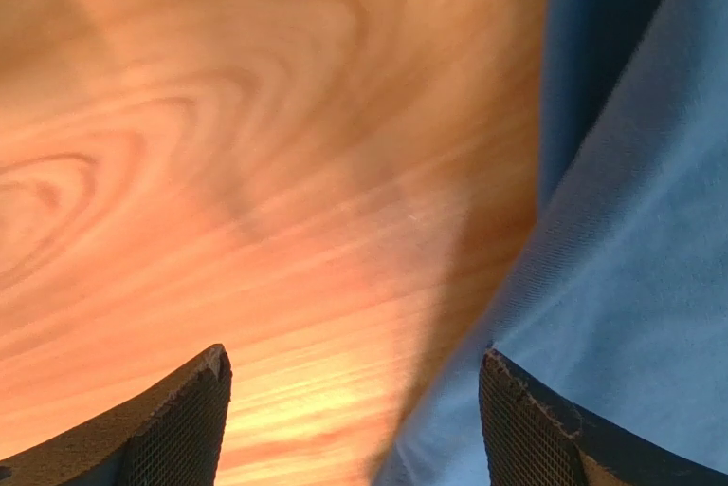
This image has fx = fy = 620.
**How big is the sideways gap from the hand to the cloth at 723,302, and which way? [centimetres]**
10.4 centimeters to the right to line up with the cloth at 723,302.

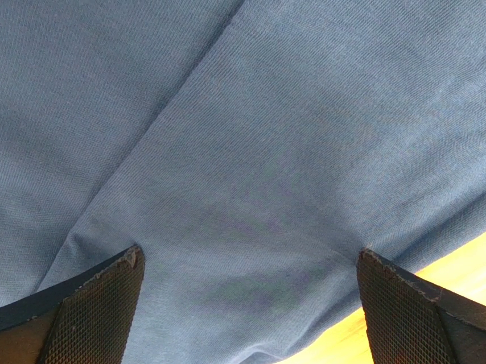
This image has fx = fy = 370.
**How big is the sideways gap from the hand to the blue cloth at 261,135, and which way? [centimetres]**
0.4 centimeters to the right to line up with the blue cloth.

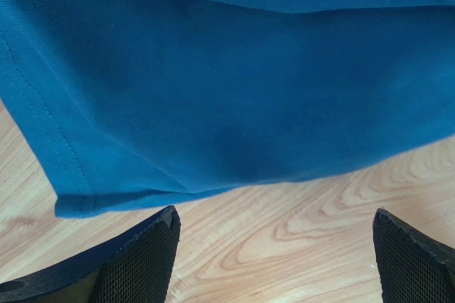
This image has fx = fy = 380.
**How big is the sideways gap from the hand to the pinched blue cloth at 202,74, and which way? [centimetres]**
2.7 centimeters to the left to line up with the pinched blue cloth.

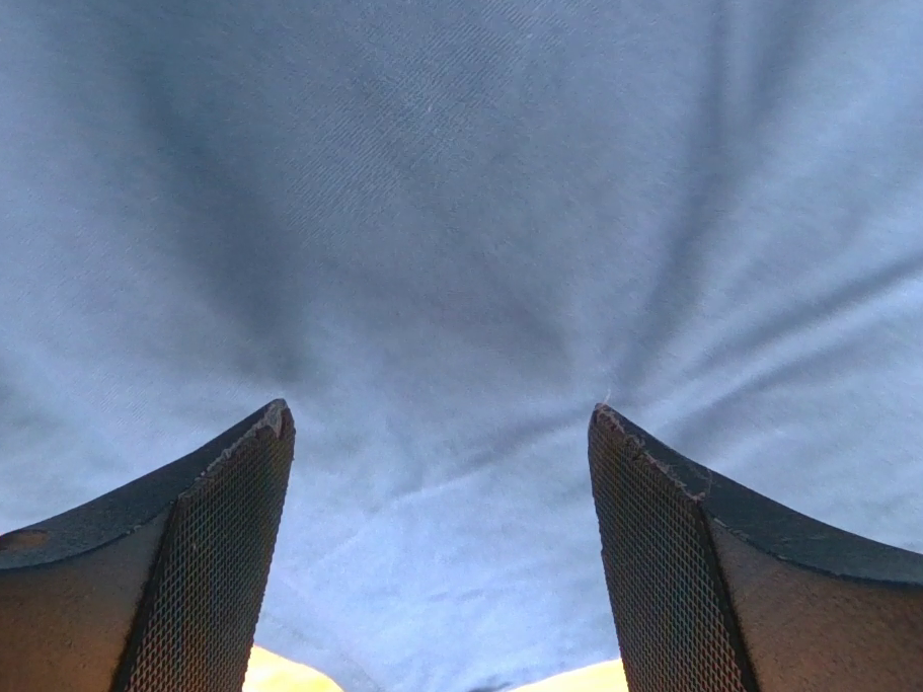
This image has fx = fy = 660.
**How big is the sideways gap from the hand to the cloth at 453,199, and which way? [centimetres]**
0.3 centimeters to the right to line up with the cloth at 453,199.

